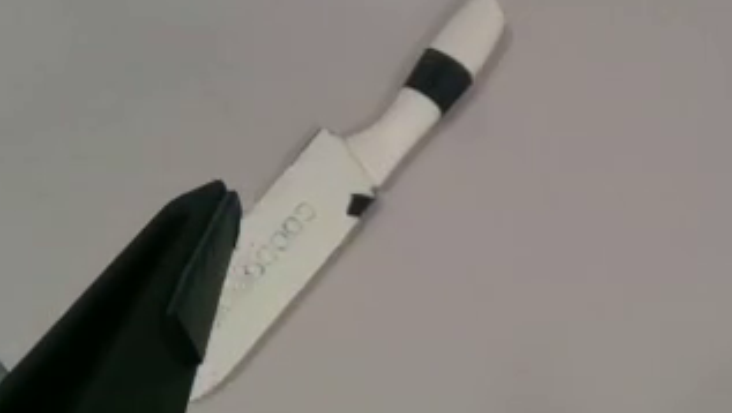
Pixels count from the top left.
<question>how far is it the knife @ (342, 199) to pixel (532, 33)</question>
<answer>124 mm</answer>
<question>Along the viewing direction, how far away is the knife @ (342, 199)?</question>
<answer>344 mm</answer>
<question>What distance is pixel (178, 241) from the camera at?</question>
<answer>112 mm</answer>
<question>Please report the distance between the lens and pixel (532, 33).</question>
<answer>364 mm</answer>
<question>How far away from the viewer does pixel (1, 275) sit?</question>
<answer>337 mm</answer>
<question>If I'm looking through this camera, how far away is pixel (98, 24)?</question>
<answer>359 mm</answer>
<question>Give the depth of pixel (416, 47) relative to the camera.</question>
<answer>361 mm</answer>
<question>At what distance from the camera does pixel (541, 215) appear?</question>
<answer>347 mm</answer>
